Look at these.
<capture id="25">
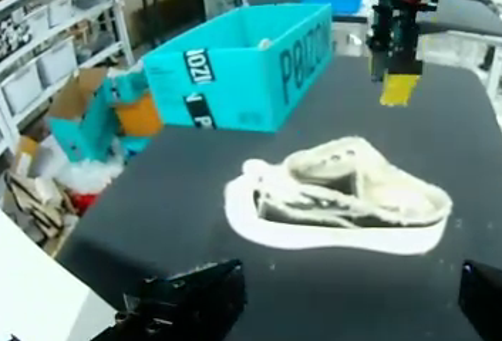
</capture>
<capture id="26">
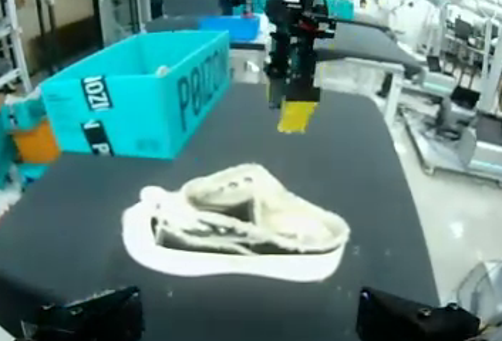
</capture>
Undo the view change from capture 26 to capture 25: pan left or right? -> right
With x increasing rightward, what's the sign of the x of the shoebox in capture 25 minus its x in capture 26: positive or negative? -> positive
